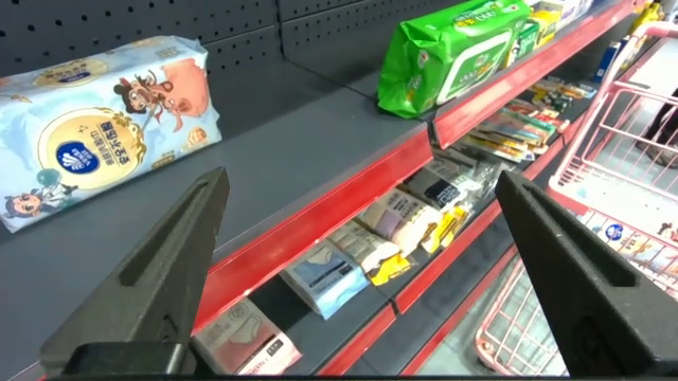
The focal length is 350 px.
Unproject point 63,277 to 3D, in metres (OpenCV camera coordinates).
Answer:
(-0.224, 0.065, 0.278)

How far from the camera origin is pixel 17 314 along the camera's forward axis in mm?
258

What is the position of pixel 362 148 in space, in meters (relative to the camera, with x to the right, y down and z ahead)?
(0.027, -0.054, 0.388)

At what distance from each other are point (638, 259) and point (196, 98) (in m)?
0.79

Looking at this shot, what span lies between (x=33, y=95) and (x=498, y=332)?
128.8 cm

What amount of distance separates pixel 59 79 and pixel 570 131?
134.5cm

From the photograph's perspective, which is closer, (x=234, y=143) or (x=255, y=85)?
(x=234, y=143)

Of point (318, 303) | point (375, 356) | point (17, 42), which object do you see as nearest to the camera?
point (17, 42)

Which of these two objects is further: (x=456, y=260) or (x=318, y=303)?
(x=456, y=260)

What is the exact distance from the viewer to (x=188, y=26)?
19.28 inches

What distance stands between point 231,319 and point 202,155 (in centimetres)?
39.0

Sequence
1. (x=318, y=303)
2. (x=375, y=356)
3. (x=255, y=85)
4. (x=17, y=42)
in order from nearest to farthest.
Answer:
1. (x=17, y=42)
2. (x=255, y=85)
3. (x=318, y=303)
4. (x=375, y=356)

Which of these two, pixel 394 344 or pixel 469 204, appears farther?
pixel 394 344

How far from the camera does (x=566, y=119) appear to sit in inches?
46.77

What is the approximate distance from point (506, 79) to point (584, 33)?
0.35 m

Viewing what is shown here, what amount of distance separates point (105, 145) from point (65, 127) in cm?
3.3

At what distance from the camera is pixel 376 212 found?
0.84 m

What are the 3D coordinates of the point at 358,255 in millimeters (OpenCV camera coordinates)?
(43, 128, 757)

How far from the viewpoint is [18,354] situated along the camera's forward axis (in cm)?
23.5

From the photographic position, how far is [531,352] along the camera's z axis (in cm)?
110.9

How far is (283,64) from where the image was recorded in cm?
59.4

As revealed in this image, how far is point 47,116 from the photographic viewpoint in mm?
284

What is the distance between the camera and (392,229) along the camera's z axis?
800 mm
